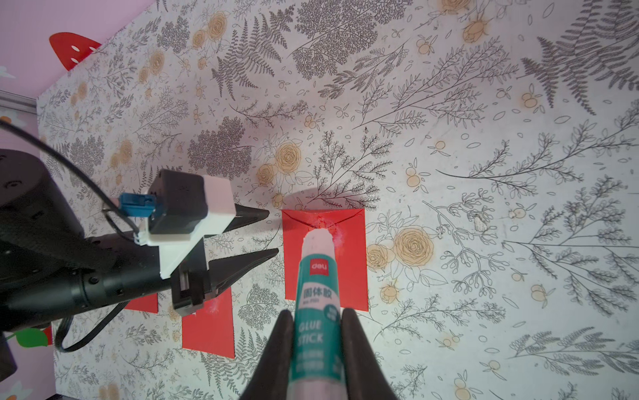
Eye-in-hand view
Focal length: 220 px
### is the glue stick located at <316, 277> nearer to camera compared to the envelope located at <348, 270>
Yes.

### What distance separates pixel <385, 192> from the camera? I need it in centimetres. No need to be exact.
About 26 cm.

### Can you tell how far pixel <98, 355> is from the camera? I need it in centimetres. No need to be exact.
About 48 cm.

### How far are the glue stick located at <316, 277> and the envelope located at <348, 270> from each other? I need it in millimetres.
About 182 mm.

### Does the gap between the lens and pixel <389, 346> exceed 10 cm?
Yes.

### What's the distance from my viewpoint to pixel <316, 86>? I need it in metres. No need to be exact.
About 0.29 m.

